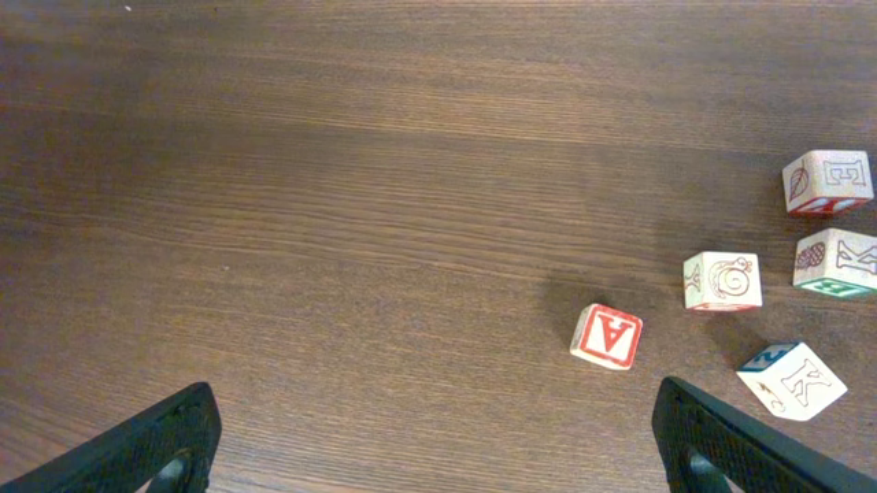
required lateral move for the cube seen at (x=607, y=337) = right
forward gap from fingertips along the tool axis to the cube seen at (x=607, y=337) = 5.4 inches
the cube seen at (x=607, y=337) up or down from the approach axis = down
